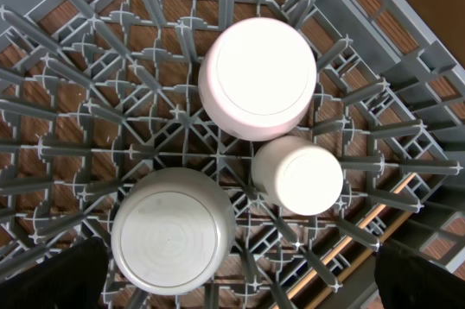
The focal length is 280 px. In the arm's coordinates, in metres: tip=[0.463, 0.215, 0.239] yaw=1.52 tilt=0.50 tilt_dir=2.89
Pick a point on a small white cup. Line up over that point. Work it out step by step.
Small white cup: at (296, 170)
Spot straight below the gripper: (221, 195)
Offset right in the picture ≈ 0.057 m
Offset up in the picture ≈ 0.025 m
Picture right, in the arm's axes = (cos(yaw), sin(yaw)) = (cos(1.52), sin(1.52)) = (0.051, 0.999)
Picture up, in the arm's axes = (-sin(yaw), cos(yaw)) = (-0.999, 0.051)
Move = offset right * picture right + offset up * picture up = 0.057 * (0.051, 0.999) + 0.025 * (-0.999, 0.051) = (-0.022, 0.058) m
Target = tip + move = (0.463, 0.215) + (-0.022, 0.058) = (0.441, 0.273) m
Distance to move = sqrt((-0.022)^2 + 0.058^2) = 0.062 m
Lined up already (within 0.02 m)? 0.062 >= 0.02, so no
